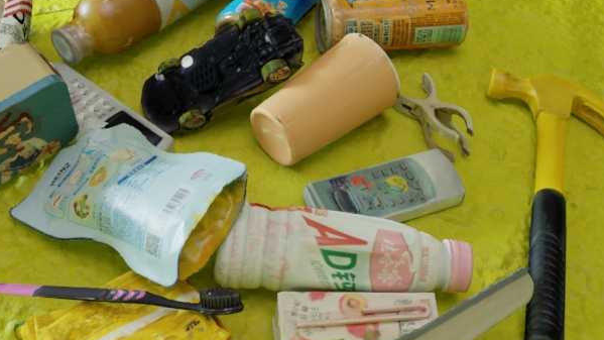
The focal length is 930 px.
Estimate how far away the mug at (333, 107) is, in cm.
82.5
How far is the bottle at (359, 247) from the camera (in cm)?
71.8
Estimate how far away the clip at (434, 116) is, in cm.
85.7
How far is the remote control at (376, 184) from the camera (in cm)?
79.3
